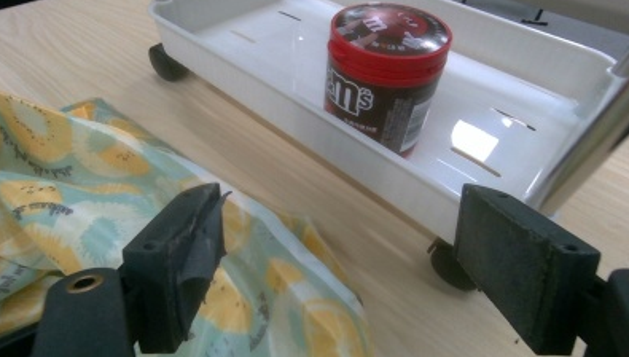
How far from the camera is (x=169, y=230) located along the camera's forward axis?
71 millimetres

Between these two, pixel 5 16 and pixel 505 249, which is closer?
pixel 505 249

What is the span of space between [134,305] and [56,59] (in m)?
0.412

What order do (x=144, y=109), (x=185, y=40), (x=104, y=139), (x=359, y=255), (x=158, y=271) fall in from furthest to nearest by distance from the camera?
(x=144, y=109) → (x=185, y=40) → (x=359, y=255) → (x=104, y=139) → (x=158, y=271)

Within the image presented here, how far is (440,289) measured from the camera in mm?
205

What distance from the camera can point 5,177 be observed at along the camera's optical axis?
163 mm

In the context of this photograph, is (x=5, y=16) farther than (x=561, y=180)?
Yes

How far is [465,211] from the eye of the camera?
96 mm

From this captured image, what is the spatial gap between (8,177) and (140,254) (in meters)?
0.155

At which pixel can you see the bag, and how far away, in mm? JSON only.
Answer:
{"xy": [66, 196], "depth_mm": 162}

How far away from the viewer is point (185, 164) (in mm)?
194

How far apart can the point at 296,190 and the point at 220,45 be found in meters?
0.160

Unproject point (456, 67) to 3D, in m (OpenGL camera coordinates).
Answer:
(0.124, 0.097, -0.304)

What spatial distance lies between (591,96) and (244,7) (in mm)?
312

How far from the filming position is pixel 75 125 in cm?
18.8

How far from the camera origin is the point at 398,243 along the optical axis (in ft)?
0.736

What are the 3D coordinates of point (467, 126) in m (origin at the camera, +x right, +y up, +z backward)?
(0.112, 0.038, -0.255)

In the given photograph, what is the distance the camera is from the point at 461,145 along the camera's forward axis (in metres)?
0.242
